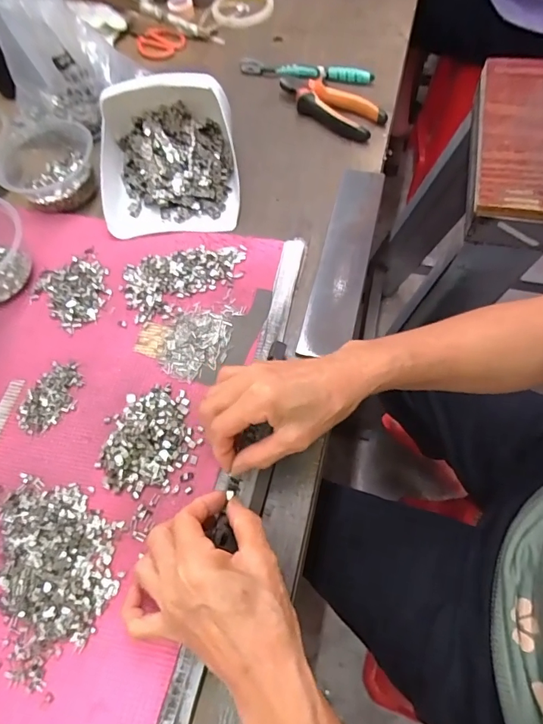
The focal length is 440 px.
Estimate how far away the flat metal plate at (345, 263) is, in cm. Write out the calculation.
Edges: (369, 172), (320, 355)
Real size across the view: about 19.8 cm
Size in pixels = sqrt((369 - 320)^2 + (355 - 172)^2) = 189 px
Distance = focal length * real size / size in pixels = 440 * 19.8 / 189 = 46.1 cm
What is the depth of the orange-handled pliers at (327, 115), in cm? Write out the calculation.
Edges: (289, 81), (380, 126)
Real size across the view: about 13.0 cm
Size in pixels = sqrt((380 - 289)^2 + (126 - 81)^2) = 102 px
Distance = focal length * real size / size in pixels = 440 * 13.0 / 102 = 56.1 cm
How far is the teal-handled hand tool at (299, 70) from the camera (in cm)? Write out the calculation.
Edges: (240, 65), (374, 78)
Real size across the view: about 18.5 cm
Size in pixels = sqrt((374 - 240)^2 + (78 - 65)^2) = 135 px
Distance = focal length * real size / size in pixels = 440 * 18.5 / 135 = 60.3 cm
